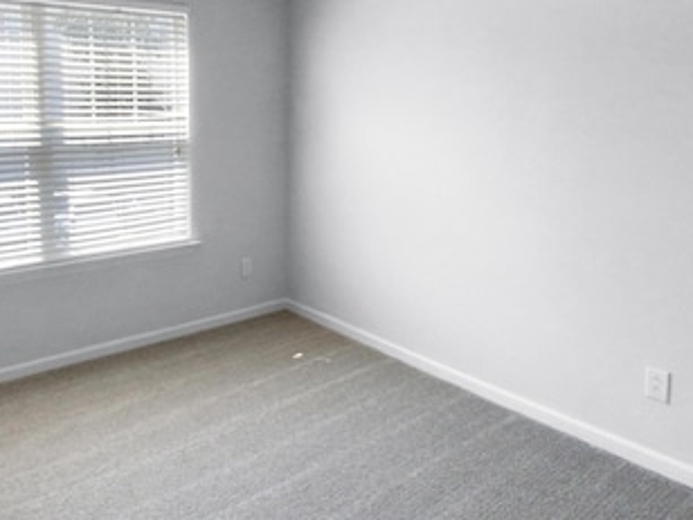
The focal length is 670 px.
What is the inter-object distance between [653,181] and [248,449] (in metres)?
1.92

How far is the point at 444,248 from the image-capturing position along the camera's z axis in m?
3.58

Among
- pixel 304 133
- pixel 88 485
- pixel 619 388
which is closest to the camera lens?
pixel 88 485

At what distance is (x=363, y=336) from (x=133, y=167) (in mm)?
1681

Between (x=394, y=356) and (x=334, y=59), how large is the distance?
5.82 feet

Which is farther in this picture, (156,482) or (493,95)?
(493,95)

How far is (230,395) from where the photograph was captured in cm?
330

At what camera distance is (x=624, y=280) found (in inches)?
114

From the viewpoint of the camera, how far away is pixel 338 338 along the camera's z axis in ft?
13.6

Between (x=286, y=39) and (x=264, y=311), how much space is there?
180cm

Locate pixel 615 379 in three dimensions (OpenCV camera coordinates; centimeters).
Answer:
(108, 49, 298)

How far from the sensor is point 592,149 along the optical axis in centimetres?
291

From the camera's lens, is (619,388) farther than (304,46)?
No

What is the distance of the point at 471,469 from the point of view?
279 centimetres

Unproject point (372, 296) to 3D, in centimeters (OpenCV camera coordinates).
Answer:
(13, 21, 402)

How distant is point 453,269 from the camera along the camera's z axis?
3552 mm

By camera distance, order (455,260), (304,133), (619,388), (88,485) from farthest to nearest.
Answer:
(304,133)
(455,260)
(619,388)
(88,485)

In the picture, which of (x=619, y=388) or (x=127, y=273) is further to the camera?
(x=127, y=273)

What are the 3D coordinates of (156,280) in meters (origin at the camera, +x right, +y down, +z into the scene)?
(-1.15, 0.12, 3.88)

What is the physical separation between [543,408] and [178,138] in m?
2.41

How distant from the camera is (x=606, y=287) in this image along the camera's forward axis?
2.95 meters

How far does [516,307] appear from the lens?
3.29 metres

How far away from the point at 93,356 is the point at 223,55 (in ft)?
6.37
